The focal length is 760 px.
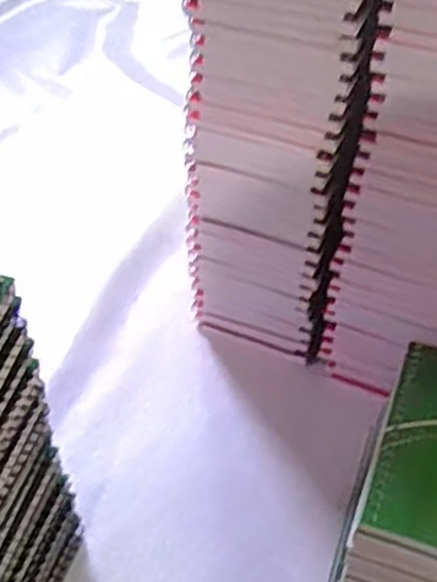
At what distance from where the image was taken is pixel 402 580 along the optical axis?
36.7cm

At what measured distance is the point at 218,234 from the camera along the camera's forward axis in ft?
1.60

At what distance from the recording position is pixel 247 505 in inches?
17.86

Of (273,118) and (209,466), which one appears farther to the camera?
(209,466)

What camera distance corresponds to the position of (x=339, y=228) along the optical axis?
450 mm

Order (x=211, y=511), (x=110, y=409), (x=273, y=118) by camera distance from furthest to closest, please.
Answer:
(x=110, y=409) > (x=211, y=511) > (x=273, y=118)

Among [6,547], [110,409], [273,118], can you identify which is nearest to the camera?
[6,547]

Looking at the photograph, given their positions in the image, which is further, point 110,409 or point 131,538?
point 110,409

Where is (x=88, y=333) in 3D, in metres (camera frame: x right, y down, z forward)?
(-0.095, 0.031, 0.555)

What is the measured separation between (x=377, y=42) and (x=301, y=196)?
10.2 cm

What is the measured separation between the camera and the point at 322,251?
1.525ft

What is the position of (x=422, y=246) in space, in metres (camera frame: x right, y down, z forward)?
(0.116, -0.025, 0.433)

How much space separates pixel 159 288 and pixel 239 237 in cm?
10.7

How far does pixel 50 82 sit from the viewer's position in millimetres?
826

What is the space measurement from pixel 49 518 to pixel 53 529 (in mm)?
12

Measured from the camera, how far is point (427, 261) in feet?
1.43

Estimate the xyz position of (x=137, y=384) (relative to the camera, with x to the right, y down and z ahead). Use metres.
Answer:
(-0.055, 0.063, 0.515)

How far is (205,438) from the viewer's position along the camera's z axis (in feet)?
1.61

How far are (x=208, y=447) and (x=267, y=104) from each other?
0.717ft

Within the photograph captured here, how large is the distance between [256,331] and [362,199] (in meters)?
0.15

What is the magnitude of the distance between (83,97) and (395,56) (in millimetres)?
531

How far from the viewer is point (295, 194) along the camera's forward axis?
17.23 inches
